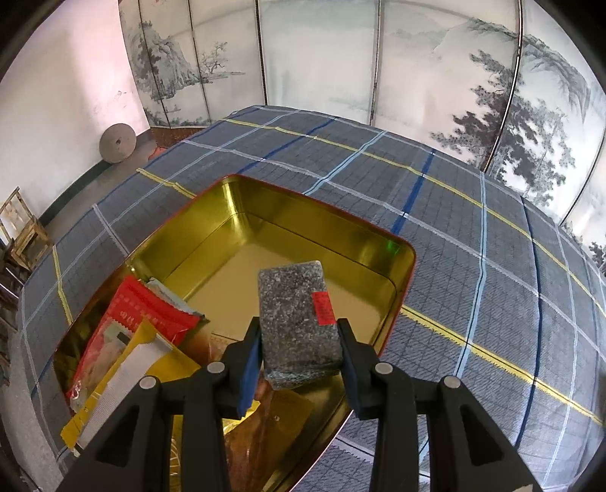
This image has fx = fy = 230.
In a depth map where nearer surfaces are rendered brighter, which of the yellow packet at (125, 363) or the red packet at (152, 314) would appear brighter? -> The yellow packet
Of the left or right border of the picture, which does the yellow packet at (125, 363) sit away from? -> Right
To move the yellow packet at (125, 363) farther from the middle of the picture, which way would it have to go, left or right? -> Left
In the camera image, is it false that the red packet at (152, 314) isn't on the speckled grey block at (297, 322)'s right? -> No
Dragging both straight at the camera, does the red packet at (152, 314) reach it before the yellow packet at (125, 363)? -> No
